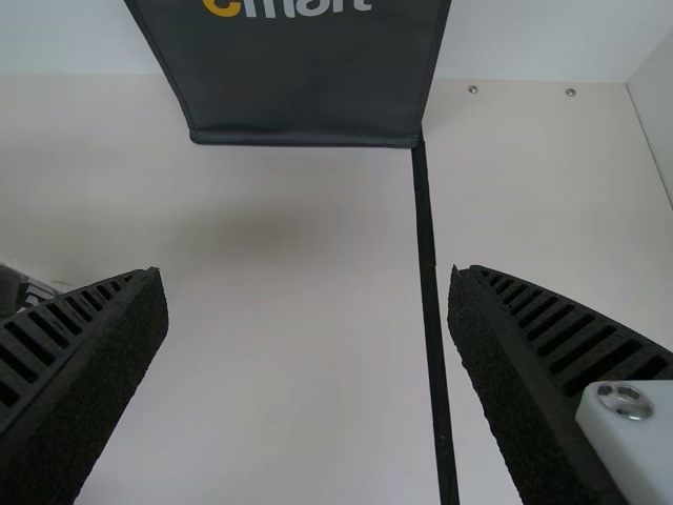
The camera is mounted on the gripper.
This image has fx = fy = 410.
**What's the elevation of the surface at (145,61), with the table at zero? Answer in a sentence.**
Its height is 2 cm.

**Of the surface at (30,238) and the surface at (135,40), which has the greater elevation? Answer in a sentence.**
It's the surface at (135,40).

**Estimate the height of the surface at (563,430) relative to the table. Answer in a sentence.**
It's 36 cm up.

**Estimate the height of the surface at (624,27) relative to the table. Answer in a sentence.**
Its height is 9 cm.

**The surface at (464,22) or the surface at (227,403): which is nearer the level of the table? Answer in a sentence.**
The surface at (227,403) is lower.

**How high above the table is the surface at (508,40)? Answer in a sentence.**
It's 6 cm up.

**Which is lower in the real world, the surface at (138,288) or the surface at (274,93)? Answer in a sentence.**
It's the surface at (274,93).

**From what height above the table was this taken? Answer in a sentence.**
The camera is at 43 cm.

